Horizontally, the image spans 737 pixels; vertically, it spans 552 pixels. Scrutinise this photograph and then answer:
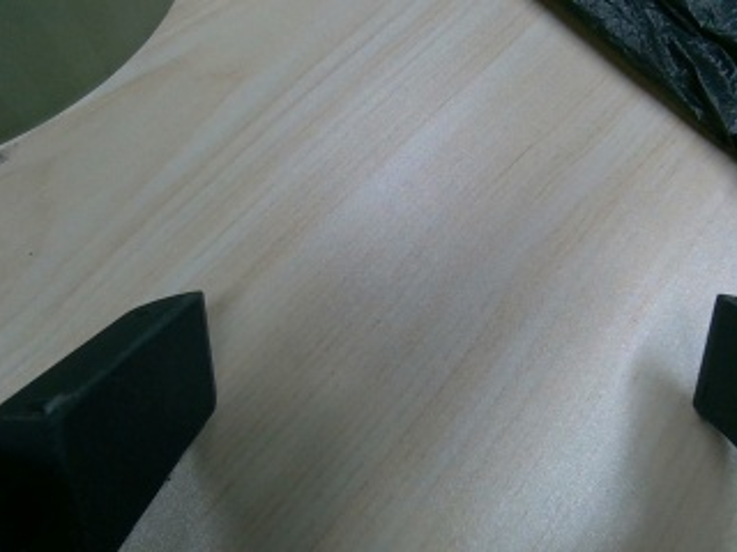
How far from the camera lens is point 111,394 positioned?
6.3 cm

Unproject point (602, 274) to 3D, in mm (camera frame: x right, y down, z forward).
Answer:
(51, 0, 104)

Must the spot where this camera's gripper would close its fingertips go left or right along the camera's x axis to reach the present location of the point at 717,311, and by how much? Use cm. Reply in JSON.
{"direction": "right", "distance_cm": 3.7}

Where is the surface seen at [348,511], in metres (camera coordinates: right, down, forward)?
(-0.003, 0.041, 0.088)

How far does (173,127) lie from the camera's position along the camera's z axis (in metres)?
0.130

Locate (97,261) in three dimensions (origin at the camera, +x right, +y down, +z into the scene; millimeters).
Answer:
(-59, -3, 114)

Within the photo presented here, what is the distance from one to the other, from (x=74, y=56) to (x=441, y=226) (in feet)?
0.332

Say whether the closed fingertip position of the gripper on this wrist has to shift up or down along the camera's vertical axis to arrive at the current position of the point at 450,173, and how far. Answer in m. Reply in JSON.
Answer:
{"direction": "up", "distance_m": 0.031}

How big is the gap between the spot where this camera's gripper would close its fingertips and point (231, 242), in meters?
0.052

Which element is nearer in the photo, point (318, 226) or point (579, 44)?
point (318, 226)

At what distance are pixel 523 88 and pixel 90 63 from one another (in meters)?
0.113

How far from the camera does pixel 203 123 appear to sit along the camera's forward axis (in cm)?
13.0

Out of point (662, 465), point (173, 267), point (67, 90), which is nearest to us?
point (662, 465)

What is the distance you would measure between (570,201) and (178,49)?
0.115 meters

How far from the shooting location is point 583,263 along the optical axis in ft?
0.348

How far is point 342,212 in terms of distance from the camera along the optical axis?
0.380ft

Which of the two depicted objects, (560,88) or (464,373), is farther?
(560,88)

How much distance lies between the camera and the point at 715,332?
7.7 cm

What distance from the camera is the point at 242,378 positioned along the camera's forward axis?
0.100 m

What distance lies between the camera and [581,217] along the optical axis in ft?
0.365

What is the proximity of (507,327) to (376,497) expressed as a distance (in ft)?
0.136

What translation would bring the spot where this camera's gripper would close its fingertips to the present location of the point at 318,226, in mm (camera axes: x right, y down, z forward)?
(-31, -18, 3)

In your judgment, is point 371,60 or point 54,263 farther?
point 371,60

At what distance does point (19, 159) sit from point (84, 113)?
0.062 ft

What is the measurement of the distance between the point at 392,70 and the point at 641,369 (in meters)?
0.098

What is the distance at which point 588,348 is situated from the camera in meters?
0.097

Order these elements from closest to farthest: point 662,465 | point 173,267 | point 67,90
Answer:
point 662,465 < point 173,267 < point 67,90
